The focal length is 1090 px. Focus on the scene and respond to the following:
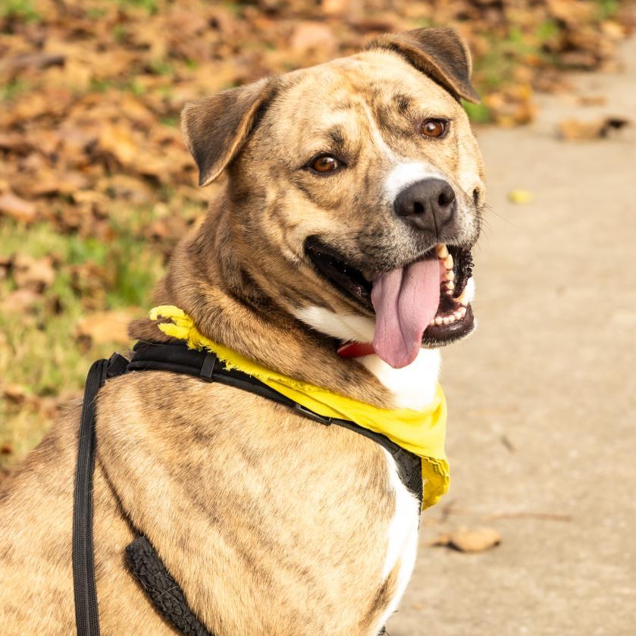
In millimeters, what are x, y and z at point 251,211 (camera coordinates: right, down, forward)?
(-205, -327, 3374)

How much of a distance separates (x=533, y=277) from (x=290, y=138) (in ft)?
12.3

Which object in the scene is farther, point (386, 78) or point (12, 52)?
point (12, 52)

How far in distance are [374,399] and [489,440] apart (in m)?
2.24

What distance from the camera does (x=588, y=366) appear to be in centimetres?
590

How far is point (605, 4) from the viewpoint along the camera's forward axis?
11439mm

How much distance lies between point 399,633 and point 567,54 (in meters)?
7.61

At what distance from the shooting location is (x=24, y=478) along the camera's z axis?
123 inches

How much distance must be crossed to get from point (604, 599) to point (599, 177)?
4.78 m

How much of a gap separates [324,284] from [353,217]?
0.23 metres

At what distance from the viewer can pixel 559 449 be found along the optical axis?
5204mm

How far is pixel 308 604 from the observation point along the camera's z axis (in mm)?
2930

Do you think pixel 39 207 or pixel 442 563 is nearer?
pixel 442 563

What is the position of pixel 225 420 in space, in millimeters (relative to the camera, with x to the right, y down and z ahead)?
(-257, 285, 3058)

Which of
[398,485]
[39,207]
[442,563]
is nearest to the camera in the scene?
[398,485]

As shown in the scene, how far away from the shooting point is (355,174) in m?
3.43

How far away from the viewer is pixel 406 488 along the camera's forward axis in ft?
10.4

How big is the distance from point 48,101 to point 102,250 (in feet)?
6.41

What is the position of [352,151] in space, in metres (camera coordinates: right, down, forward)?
(0.11, -0.53, 3.46)

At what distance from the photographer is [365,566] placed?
2.99 m

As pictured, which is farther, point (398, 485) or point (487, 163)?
point (487, 163)

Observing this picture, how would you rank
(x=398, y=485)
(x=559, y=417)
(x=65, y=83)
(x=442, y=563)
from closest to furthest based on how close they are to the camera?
1. (x=398, y=485)
2. (x=442, y=563)
3. (x=559, y=417)
4. (x=65, y=83)

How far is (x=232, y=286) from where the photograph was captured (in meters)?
3.27
